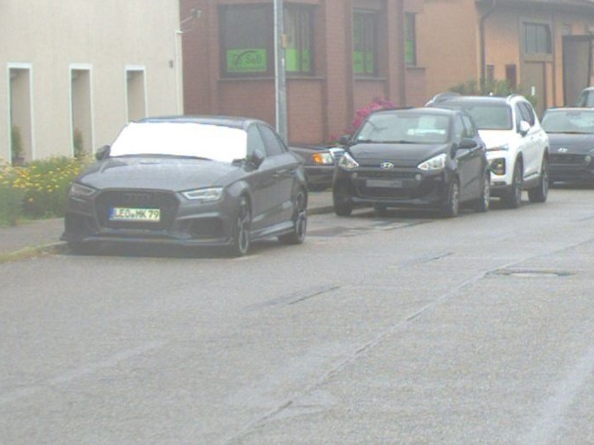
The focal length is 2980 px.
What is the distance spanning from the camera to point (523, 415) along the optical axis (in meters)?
15.1

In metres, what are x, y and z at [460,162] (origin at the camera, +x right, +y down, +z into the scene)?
(2.22, -0.80, 40.13)

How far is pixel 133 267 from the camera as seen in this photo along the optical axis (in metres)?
28.7

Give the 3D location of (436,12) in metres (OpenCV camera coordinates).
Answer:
(2.94, -4.41, 62.76)

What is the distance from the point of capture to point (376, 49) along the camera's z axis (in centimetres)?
5823

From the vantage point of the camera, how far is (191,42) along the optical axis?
4812cm

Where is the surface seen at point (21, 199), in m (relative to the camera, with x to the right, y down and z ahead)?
(-3.19, -0.26, 34.53)

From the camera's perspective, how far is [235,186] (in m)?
29.7

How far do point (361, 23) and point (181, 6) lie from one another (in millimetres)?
9986

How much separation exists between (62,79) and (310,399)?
27233 mm

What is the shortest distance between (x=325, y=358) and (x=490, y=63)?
49.8 metres

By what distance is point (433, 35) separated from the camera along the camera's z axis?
2492 inches

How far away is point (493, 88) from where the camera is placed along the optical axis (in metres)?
68.0

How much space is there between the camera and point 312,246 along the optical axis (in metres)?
32.6

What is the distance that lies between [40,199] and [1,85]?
624 cm

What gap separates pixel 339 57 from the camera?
5653cm

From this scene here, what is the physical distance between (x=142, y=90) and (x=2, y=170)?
37.2 ft
